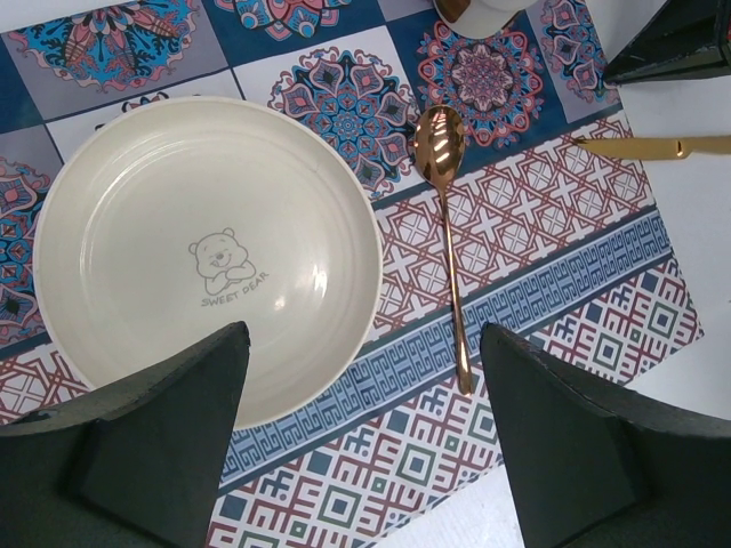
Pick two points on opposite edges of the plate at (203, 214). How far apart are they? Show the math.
Actual size ≈ 19.9 cm
Edges: (44, 208), (376, 303)
Size in pixels = sqrt((376 - 44)^2 + (303 - 208)^2) = 345 px
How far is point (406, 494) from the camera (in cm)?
32.9
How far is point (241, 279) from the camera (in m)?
0.29
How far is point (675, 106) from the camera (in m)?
0.39
